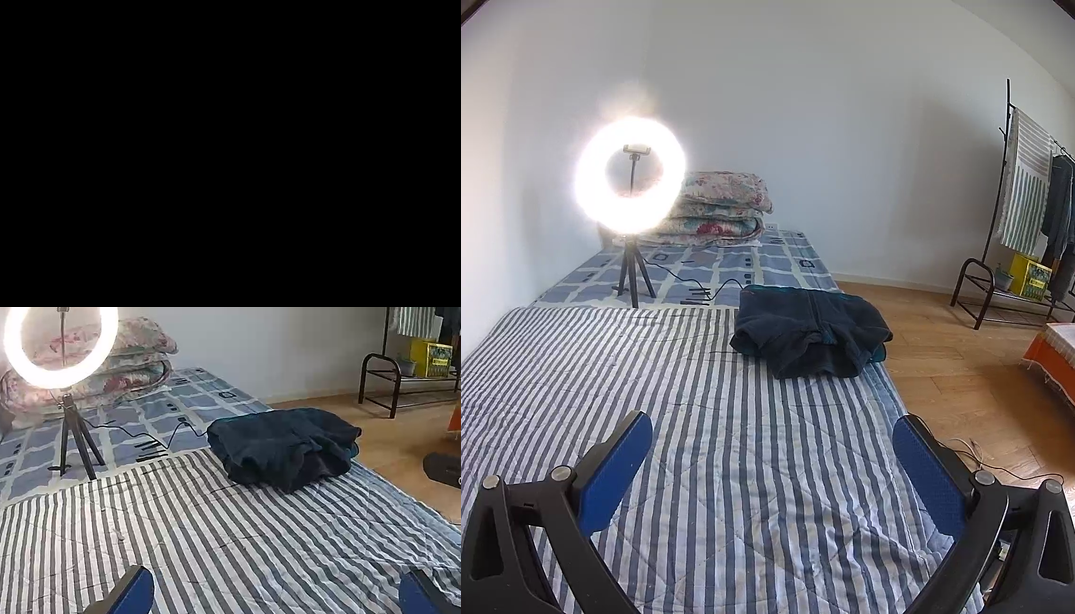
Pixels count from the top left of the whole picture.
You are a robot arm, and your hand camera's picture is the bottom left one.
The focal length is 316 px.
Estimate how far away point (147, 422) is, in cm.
95.5
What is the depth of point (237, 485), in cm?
63.9
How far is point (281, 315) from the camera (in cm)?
184.4
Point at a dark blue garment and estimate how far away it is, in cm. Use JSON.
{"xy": [285, 447], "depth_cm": 63.7}
